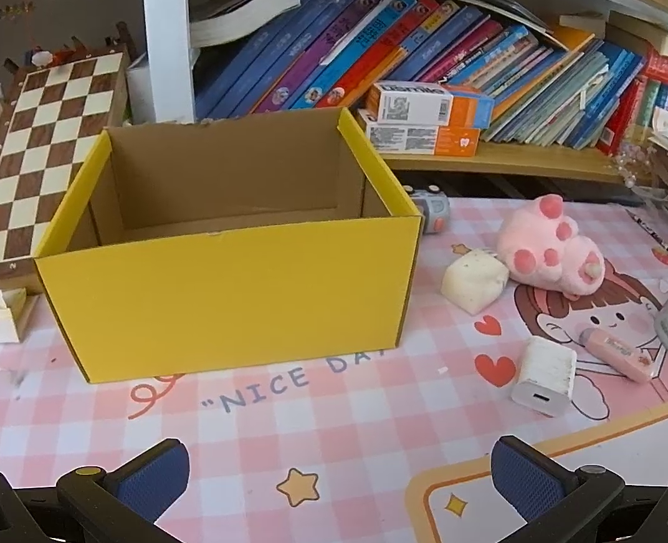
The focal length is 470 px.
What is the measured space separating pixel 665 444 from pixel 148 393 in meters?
0.405

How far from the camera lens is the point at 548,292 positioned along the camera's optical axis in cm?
42.2

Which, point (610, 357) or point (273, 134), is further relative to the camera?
point (273, 134)

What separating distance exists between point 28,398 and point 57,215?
0.470ft

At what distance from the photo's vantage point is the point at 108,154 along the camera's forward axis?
0.395 metres

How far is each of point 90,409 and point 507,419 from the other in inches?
11.89

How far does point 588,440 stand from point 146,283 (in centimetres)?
32.5

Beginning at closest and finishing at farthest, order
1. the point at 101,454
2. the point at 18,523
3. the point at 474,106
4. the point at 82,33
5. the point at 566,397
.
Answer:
the point at 18,523 < the point at 101,454 < the point at 566,397 < the point at 474,106 < the point at 82,33

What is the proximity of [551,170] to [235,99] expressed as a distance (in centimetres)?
42.0

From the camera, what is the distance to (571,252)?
38.3cm

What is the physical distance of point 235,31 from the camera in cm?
43.5

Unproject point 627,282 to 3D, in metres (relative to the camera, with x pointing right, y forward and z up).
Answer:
(0.330, 0.451, -0.003)

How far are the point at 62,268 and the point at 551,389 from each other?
13.03 inches

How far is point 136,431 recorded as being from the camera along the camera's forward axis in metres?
0.282

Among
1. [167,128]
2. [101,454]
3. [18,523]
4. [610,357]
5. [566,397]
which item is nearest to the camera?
[18,523]

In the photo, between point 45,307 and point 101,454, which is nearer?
point 101,454

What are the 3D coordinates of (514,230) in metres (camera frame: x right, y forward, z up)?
(0.164, 0.402, 0.040)

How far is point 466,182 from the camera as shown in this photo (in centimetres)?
61.9

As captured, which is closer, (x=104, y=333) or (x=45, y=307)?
(x=104, y=333)

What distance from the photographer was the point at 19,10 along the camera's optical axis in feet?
1.756

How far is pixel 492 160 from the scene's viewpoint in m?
0.566

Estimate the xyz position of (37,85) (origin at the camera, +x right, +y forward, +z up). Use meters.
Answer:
(-0.338, 0.427, 0.225)

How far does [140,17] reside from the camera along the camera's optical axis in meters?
0.601
